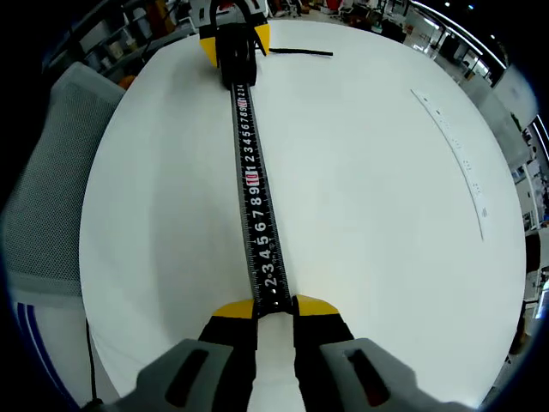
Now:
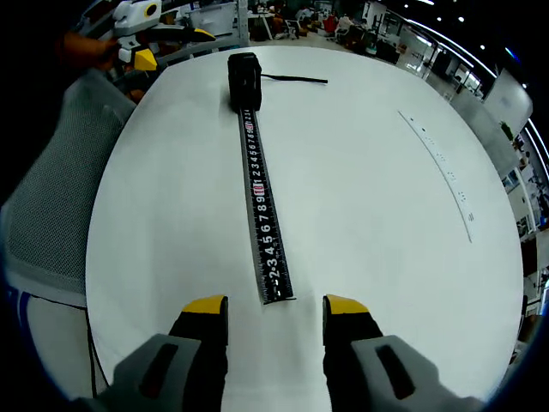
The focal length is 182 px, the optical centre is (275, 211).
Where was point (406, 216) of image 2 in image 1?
[419, 210]
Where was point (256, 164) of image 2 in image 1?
[250, 147]
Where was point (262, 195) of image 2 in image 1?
[256, 185]
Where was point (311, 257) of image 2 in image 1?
[313, 258]
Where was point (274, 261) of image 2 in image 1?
[271, 266]
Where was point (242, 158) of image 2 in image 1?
[234, 141]
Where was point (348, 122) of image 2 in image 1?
[357, 99]
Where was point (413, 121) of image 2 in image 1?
[427, 102]
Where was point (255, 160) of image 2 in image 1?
[248, 142]
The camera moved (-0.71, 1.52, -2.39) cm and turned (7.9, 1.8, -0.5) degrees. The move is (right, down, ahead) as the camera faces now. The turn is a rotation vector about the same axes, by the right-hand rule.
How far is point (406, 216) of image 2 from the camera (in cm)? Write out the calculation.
Match in image 1: (419, 210)
Lens distortion: too large to triangulate
Depth ≈ 17.8 cm
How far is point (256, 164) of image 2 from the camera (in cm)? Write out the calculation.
Match in image 1: (250, 147)
Lens distortion: small
Corrected for the turn = (250, 147) rotated by (-7.9, -1.8, 0.5) degrees = (246, 174)
Shift in x = 246 - 256 = -10 px
Pixels from centre = 246 - 275 = -29 px
Depth = (focal length × move right - pixels from centre × move ahead) / shift = (182 × (-0.71) - (-29) × (-2.39)) / (-10) = (-129.22 - 69.31) / (-10) = -198.53 / (-10) = 19.9 cm
